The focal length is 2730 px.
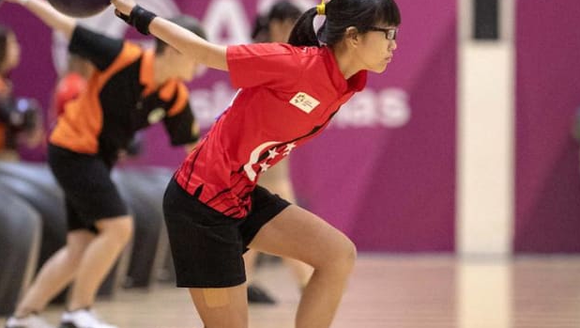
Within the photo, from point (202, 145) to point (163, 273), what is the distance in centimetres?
1386

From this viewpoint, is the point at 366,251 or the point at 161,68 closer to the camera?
the point at 161,68

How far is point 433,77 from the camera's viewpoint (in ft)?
96.6

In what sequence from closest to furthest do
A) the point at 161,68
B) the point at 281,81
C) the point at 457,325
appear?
1. the point at 281,81
2. the point at 161,68
3. the point at 457,325

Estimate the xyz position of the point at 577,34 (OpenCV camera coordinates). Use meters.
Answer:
(3.08, -1.38, 29.19)

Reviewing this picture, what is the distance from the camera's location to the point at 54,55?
101ft

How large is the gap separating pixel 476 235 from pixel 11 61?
11162mm

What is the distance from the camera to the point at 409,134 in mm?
29671

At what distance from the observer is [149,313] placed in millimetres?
16576

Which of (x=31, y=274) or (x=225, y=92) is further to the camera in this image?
(x=225, y=92)

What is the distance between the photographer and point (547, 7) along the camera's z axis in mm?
29346

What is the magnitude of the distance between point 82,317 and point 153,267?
731cm

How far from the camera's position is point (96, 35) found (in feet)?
42.0

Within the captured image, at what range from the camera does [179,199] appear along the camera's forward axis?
27.6ft

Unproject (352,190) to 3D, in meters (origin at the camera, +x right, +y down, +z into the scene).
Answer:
(0.68, 0.29, 29.78)

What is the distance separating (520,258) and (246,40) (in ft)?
12.7

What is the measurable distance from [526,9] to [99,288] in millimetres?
11816

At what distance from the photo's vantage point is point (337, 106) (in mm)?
8477

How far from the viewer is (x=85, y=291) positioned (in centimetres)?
1325

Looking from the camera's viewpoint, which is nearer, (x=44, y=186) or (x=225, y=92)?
(x=44, y=186)

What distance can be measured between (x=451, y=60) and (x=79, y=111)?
16.6 meters

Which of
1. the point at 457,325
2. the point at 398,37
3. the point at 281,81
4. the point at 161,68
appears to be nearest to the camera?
the point at 281,81

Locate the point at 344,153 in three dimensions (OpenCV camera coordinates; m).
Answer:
(0.60, -0.11, 29.72)
